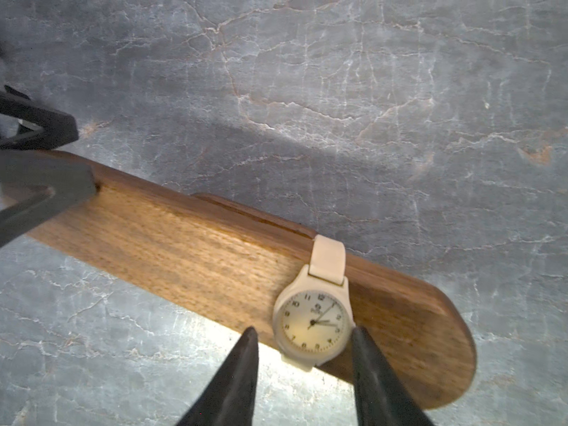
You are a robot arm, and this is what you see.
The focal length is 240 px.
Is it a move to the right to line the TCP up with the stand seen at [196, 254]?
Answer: Nope.
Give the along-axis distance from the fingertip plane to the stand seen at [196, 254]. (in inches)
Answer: 0.9 inches more.
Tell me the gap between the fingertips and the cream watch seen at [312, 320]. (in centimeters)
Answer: Approximately 1.4 centimeters.
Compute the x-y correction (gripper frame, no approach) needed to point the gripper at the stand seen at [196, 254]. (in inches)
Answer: Move 1.9 inches left and 0.9 inches up.
